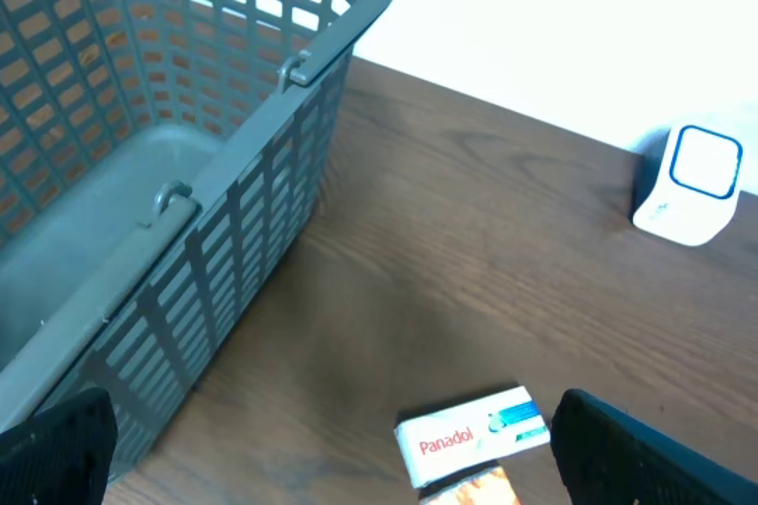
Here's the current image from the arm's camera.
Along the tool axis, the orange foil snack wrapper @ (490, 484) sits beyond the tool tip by 18 centimetres.
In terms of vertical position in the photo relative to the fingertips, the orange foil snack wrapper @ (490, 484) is further down.
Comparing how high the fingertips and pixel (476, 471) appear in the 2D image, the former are higher.
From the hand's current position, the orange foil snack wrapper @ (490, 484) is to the right.
